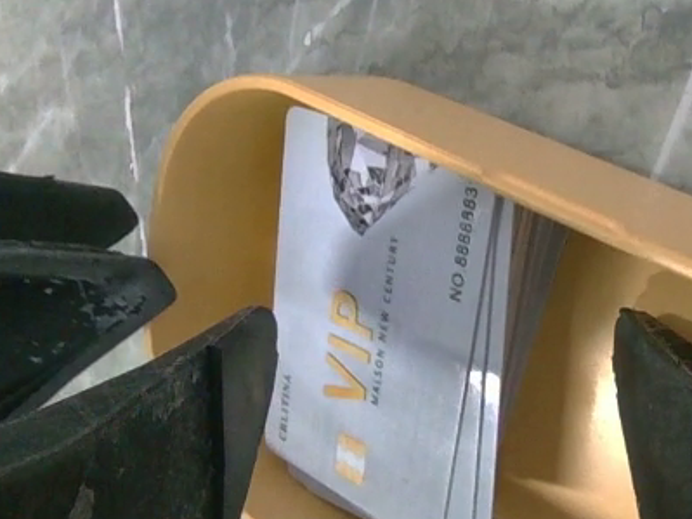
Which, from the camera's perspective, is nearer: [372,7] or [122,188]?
[372,7]

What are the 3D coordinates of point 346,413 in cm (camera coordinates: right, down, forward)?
(0.1, 3.4, 17.1)

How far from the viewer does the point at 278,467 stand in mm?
191

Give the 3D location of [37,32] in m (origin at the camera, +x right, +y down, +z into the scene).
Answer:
(-0.108, -0.081, 0.286)

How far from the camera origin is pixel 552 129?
0.15m

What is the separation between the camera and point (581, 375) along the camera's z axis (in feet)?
0.52

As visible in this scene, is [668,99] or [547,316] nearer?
[668,99]

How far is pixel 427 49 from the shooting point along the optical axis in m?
0.17

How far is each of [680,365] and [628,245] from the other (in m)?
0.02

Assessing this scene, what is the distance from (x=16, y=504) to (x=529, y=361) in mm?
117

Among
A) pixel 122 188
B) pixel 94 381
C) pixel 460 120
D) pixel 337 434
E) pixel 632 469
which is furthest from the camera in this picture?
pixel 94 381

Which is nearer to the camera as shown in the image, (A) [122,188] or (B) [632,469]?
(B) [632,469]

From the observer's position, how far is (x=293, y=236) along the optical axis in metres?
0.17

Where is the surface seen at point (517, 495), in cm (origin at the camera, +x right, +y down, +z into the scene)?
(4.1, 5.6, 17.6)

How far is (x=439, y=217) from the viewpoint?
14.1 cm

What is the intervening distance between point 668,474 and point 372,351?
71mm

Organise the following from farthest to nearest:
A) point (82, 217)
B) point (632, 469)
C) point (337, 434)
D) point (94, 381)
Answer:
point (94, 381) → point (82, 217) → point (337, 434) → point (632, 469)

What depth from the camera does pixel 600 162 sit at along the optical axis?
0.14 m

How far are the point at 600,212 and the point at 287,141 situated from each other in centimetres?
7.7

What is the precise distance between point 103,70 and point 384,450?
168mm

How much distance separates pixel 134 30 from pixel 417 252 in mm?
146

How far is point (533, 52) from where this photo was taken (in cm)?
15.4

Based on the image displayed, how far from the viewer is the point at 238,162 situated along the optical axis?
0.18 metres
